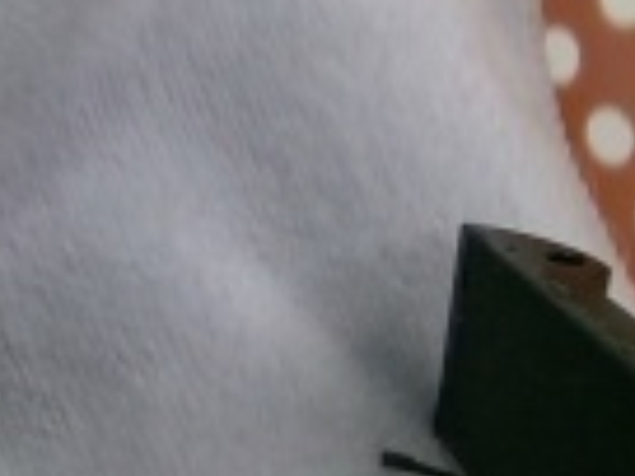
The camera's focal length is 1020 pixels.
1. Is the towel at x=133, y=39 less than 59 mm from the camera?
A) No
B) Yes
A
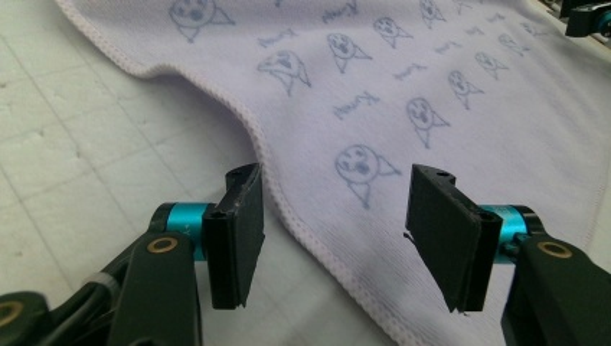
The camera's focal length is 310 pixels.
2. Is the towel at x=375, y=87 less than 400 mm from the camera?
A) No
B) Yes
B
